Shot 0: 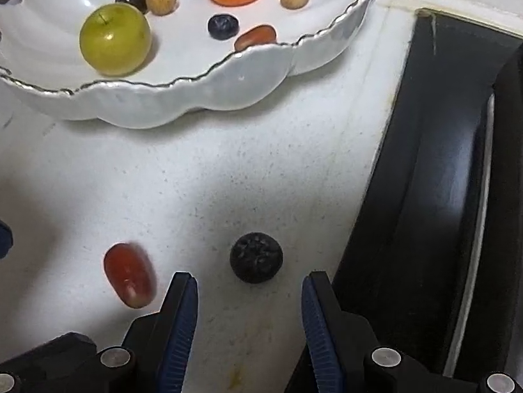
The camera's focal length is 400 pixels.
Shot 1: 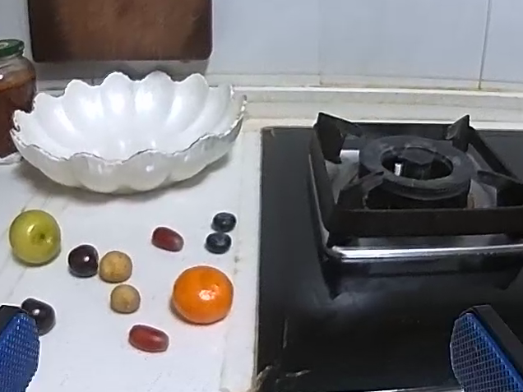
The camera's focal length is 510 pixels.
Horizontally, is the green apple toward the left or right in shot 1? Left.
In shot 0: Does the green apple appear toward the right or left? Left.
